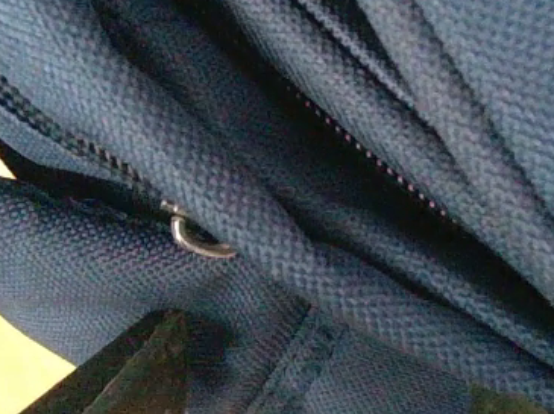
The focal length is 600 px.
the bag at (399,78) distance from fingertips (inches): 2.1
